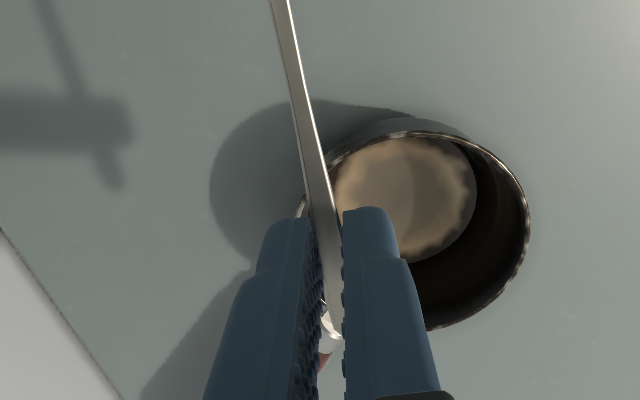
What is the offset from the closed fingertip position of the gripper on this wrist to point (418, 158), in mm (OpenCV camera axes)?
(36, -27, 80)

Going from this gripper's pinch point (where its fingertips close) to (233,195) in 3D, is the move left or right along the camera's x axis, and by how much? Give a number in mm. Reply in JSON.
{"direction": "left", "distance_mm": 39}

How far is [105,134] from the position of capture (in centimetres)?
20.2

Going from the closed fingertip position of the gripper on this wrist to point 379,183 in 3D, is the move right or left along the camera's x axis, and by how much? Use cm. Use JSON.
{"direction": "right", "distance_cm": 2.1}

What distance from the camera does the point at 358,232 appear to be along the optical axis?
0.10m

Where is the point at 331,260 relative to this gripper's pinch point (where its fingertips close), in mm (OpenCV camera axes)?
(0, 3, -1)

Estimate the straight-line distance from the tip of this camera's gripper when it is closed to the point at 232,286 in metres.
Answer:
0.12

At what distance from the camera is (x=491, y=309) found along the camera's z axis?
237mm

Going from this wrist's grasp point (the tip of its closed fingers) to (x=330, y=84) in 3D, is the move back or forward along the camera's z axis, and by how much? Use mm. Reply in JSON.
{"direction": "forward", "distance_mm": 70}

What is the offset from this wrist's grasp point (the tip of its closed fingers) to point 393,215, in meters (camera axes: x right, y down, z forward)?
(0.028, -0.004, 0.092)

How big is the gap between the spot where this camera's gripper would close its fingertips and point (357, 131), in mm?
73

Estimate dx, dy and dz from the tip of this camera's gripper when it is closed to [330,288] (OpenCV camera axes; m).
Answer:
(0.000, 0.011, 0.002)

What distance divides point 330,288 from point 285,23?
6.2 cm

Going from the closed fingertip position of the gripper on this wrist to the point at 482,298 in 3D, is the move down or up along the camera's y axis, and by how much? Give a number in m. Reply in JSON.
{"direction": "down", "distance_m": 0.027}

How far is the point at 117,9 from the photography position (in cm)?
18.0

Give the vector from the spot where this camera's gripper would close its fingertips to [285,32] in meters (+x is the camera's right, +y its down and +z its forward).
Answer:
(-0.009, -0.043, -0.024)

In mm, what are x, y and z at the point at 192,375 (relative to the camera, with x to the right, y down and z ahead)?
(-66, 91, 261)

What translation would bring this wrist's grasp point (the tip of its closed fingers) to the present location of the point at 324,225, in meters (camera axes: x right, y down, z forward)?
(-0.002, -0.005, -0.005)

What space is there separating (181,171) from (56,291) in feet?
0.30

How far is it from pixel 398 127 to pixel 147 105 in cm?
9.8
